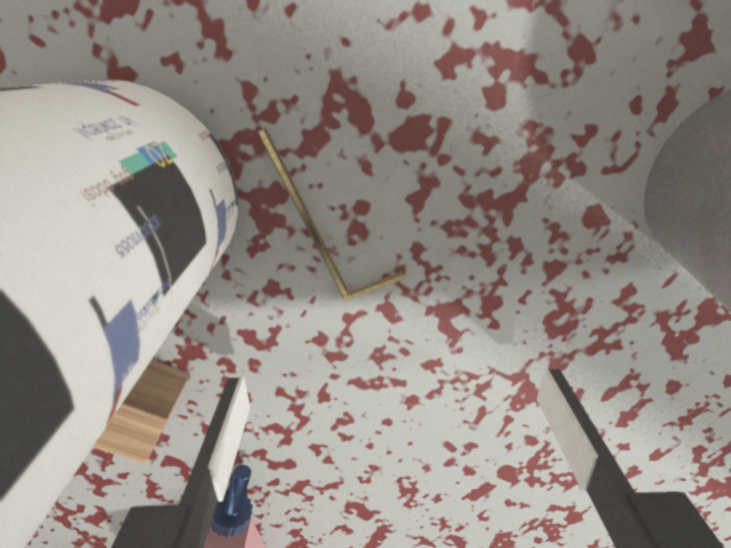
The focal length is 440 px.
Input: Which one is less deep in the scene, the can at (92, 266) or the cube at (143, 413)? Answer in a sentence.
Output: Between the can at (92, 266) and the cube at (143, 413), the one more in the foreground is the can.
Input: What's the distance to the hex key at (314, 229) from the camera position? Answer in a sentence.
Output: Seen from the camera, the hex key at (314, 229) lies at a depth of 14.8cm.
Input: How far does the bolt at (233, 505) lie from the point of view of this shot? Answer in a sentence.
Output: Relative to the camera, the bolt at (233, 505) sits at a depth of 19.3cm.
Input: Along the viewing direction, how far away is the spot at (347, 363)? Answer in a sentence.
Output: The estimated depth of the spot at (347, 363) from the camera is 17.6cm.
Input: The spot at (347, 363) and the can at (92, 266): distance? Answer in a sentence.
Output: As the crow flies, the spot at (347, 363) to the can at (92, 266) is 12.2cm.
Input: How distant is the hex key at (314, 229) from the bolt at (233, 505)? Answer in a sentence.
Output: In the real scene, the bolt at (233, 505) and the hex key at (314, 229) are separated by 13.2cm, point to point.
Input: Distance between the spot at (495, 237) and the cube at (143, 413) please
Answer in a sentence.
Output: The distance separating the spot at (495, 237) and the cube at (143, 413) is roughly 13.8cm.
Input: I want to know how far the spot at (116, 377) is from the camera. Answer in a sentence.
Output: The distance from the camera to the spot at (116, 377) is 7.0cm.
